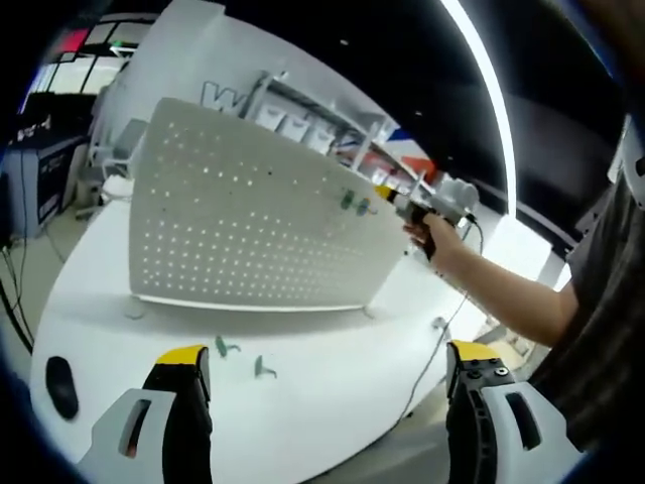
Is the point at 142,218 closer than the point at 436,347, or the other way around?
the point at 142,218

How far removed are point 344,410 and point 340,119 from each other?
9.290 feet

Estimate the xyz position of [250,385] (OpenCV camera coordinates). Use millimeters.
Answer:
(-128, 237, 294)

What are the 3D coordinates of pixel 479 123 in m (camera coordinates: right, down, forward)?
(2.190, -1.753, 2.077)

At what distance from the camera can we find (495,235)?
433.2 centimetres

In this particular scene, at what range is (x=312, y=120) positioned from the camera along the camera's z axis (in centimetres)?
255.1

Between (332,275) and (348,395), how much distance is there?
0.976 feet

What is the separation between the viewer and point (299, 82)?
7.197 ft

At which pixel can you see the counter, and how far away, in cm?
(302, 393), 32.7 cm

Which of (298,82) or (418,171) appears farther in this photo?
(418,171)

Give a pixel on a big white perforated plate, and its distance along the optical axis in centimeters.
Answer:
(252,223), 36.3 centimeters

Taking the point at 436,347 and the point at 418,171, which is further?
the point at 418,171

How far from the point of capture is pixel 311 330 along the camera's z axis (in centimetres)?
50.6

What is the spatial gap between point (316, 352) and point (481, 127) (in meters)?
3.465

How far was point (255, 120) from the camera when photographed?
5.685 feet

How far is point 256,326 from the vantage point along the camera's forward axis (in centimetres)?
43.2

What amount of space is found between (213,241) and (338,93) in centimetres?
311.9

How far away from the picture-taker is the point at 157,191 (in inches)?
9.64

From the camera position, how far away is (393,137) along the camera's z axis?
136.33 inches

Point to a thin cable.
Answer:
(430, 359)
